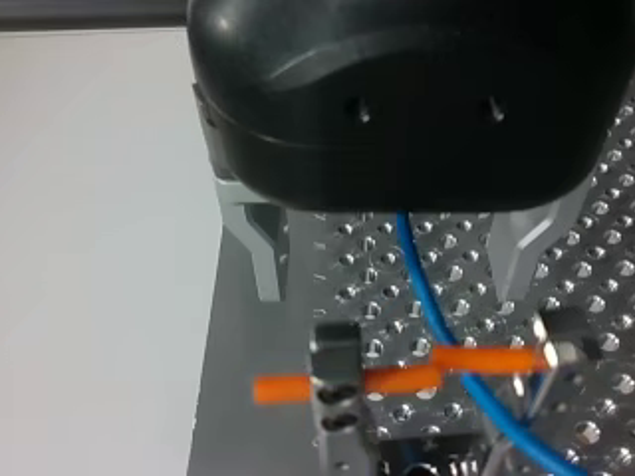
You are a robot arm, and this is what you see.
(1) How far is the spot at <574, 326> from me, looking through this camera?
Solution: The spot at <574, 326> has a depth from the camera of 6.7 cm.
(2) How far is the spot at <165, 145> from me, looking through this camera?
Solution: The spot at <165, 145> has a depth from the camera of 38.5 cm.
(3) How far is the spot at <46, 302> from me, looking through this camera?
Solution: The spot at <46, 302> has a depth from the camera of 30.0 cm.
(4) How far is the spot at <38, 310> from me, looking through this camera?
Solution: The spot at <38, 310> has a depth from the camera of 29.7 cm.
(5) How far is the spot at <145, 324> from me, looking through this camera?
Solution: The spot at <145, 324> has a depth from the camera of 28.5 cm.
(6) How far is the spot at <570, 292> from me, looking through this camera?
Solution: The spot at <570, 292> has a depth from the camera of 27.1 cm.
